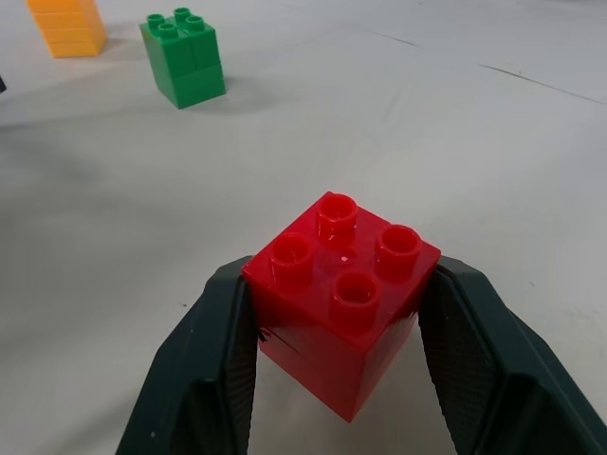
Operator: What's the camera's distance to the surface at 40,136?
Robot: 0.196 meters
Operator: Estimate the distance that separates the surface at 217,298 and the red cube located at 342,284.
Robot: 0.025 meters
Operator: From the camera, how far is the surface at 192,26?
Robot: 0.195 meters
Operator: What distance separates the red cube located at 342,284 from the camera?
Robot: 0.073 meters
Operator: Is it the case that the surface at 342,265 lies farther from the camera than the surface at 413,88? Answer yes or no.
Robot: no
Operator: How far off is the surface at 530,93 from whoever took this picture?
Robot: 0.221 meters
Operator: i need the depth for the surface at 217,298
Robot: 0.074 meters
Operator: Range to the surface at 155,99?
Robot: 0.223 meters
